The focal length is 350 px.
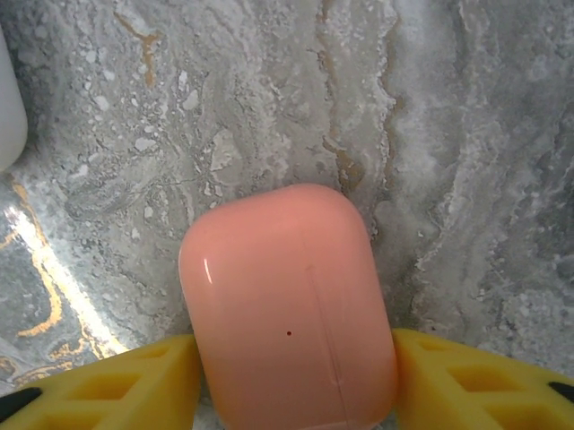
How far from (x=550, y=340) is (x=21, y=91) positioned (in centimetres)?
15.7

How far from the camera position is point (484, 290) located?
0.09m

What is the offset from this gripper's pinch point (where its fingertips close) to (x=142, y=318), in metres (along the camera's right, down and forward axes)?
(-0.041, -0.007, 0.001)

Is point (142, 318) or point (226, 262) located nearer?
point (226, 262)

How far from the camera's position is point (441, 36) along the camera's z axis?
91mm

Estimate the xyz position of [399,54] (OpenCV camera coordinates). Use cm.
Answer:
(2.9, -4.2, 9.2)

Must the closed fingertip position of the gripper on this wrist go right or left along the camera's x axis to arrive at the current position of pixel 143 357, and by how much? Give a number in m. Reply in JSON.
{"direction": "left", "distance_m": 0.033}

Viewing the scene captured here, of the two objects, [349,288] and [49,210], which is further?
[49,210]

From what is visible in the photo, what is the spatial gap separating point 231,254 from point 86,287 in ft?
0.16

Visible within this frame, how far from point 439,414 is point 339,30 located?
0.09m

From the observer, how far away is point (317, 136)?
0.303 ft

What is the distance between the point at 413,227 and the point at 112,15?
9.8 centimetres

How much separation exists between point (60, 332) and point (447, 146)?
0.381 feet

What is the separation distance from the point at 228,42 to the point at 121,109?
3.3 centimetres

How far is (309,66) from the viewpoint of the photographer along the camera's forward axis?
0.301 feet

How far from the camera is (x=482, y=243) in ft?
0.31

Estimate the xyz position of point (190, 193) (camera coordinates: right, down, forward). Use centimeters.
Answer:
(-2.6, -0.5, 9.3)

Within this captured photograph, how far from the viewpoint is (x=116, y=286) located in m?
0.09

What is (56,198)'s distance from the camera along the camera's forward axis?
0.09 meters

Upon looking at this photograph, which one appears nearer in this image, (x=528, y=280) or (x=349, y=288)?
(x=349, y=288)

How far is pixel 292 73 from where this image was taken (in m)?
0.09

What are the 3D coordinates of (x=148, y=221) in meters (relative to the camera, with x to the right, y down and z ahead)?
(-0.038, 0.002, 0.094)

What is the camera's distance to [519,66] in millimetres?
91

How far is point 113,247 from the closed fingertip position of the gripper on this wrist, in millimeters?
55
